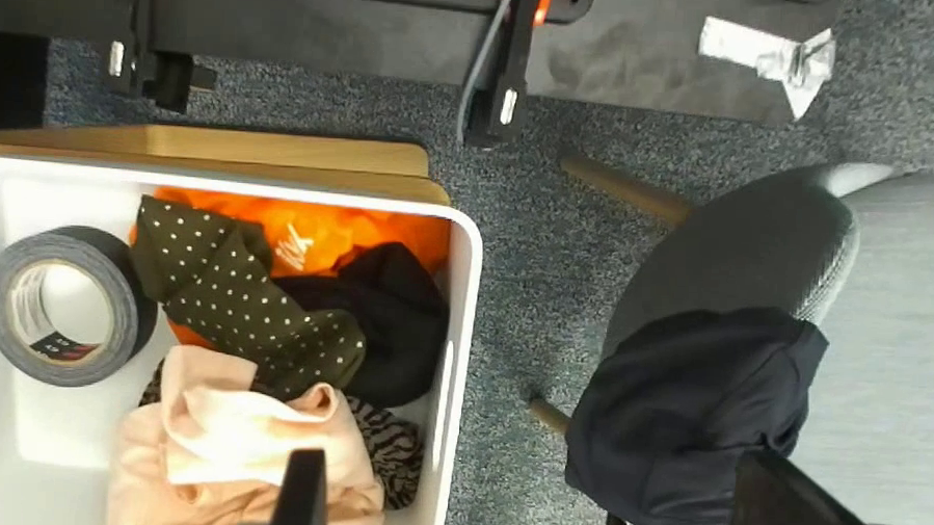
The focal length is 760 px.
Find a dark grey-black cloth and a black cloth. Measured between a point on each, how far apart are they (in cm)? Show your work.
Dark grey-black cloth: at (693, 399), depth ≈ 51.1 cm
Black cloth: at (383, 290), depth ≈ 55.5 cm
Difference across the image ≈ 22.2 cm
Depth difference = 55.5 - 51.1 = 4.4 cm
Straight-line distance = √(difference across the image² + depth difference²) = √(22.2² + 4.4²) = 22.6 cm
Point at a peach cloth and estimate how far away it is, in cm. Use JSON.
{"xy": [208, 443], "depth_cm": 55.0}
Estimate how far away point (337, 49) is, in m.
0.482
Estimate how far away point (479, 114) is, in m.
0.492
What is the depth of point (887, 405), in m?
0.833
